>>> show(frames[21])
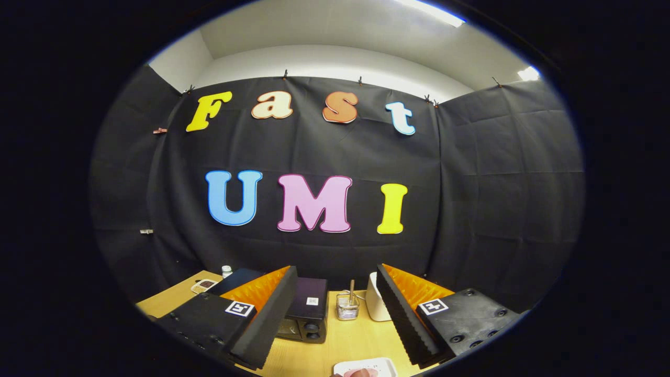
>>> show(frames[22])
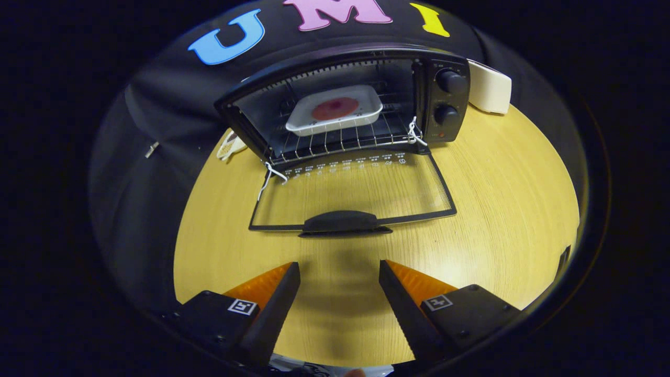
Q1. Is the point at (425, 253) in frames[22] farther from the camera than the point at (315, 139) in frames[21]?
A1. No

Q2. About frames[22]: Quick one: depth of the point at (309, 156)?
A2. 10.0 inches

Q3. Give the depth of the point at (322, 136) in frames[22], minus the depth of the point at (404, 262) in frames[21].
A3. -25.6 inches

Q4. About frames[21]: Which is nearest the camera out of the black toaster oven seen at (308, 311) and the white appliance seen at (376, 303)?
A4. The black toaster oven

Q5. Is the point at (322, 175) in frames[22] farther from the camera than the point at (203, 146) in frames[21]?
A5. No

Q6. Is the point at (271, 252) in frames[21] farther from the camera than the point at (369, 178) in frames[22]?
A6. Yes

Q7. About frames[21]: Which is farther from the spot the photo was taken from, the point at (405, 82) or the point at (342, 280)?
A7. The point at (405, 82)

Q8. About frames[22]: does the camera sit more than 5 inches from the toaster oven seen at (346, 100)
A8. Yes

